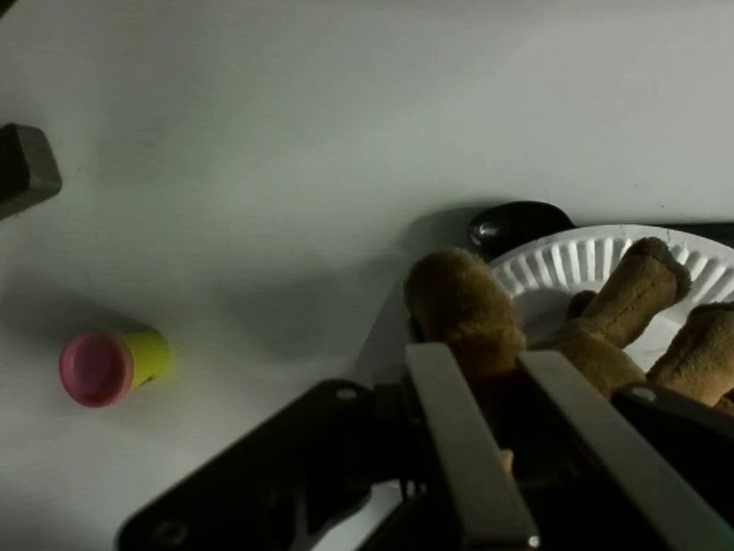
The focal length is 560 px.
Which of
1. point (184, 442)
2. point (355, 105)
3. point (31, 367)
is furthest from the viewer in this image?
point (31, 367)

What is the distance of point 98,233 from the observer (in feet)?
1.336

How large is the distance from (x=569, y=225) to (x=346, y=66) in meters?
0.168

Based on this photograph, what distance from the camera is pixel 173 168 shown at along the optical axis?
39.0 cm

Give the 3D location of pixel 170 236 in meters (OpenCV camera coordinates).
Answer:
(-0.138, -0.027, 0.391)

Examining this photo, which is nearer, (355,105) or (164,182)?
(355,105)

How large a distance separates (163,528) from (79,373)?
1.027ft

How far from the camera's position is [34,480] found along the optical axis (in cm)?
42.6

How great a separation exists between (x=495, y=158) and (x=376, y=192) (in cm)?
7.4

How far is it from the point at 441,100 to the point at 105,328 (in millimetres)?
285

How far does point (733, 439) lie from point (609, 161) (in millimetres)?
238

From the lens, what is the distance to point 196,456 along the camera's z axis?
387 mm

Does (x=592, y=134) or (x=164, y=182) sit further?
(x=164, y=182)

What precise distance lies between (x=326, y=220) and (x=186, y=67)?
15.0 cm

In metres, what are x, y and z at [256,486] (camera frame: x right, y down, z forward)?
(-0.017, 0.033, 0.087)

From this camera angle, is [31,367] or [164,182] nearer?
[164,182]

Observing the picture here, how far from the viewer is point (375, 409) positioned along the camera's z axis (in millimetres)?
122

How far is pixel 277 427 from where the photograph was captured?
105 millimetres

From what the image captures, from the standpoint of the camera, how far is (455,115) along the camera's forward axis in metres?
0.338

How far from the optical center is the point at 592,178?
0.318 metres

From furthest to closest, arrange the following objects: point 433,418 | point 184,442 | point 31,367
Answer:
point 31,367 → point 184,442 → point 433,418

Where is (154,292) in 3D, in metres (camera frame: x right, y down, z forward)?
(-0.151, 0.012, 0.395)

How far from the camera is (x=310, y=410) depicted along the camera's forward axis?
0.111 meters
